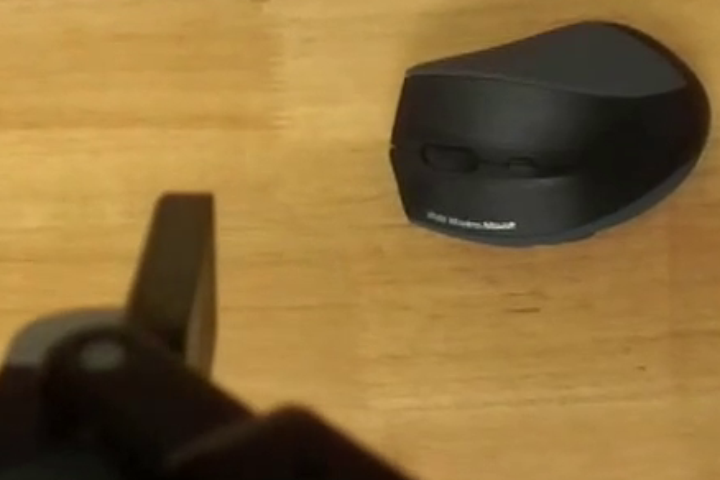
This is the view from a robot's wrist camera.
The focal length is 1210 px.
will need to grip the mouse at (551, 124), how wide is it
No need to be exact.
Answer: 7 cm
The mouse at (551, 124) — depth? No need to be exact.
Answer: 38 cm
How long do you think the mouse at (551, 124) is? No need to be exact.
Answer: 10 cm
